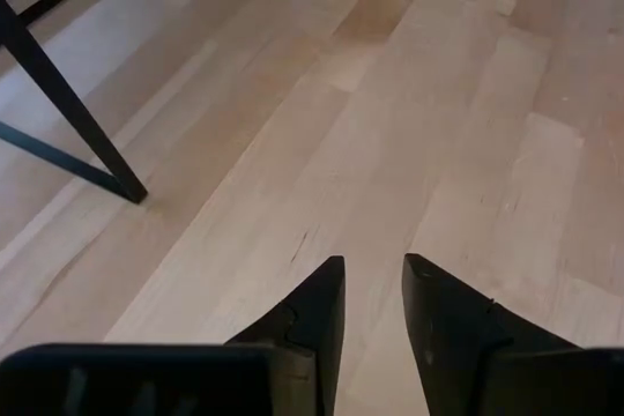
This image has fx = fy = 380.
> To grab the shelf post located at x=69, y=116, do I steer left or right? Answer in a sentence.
With respect to the fingers, the shelf post located at x=69, y=116 is located on the left.
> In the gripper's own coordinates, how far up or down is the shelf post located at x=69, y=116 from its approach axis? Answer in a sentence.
The gripper's vertical error to the shelf post located at x=69, y=116, expressed in its own frame, is 0.037 meters up.
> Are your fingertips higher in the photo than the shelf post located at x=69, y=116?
No.
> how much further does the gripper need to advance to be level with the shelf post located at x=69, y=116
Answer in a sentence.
In the pointing direction, the distance still to close between the jaws and the shelf post located at x=69, y=116 is 0.090 meters.
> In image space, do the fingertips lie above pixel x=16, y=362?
Yes.
